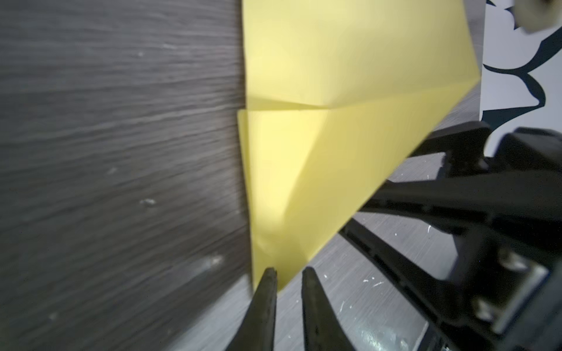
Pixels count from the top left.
- the spot at x=193, y=218 z distance from camera: 0.084 meters
- the spot at x=79, y=139 camera range: 0.061 meters
- measured depth of the spot at x=212, y=257: 0.090 meters
- distance camera to the spot at x=209, y=309: 0.092 meters
- lens-to-spot at x=222, y=281 distance: 0.094 meters
- larger camera distance the spot at x=245, y=338 or the spot at x=249, y=118: the spot at x=249, y=118
- Euclidean the spot at x=193, y=218–the spot at x=79, y=139: 0.044 meters
- distance from the spot at x=249, y=118 to the spot at x=222, y=281: 0.074 meters
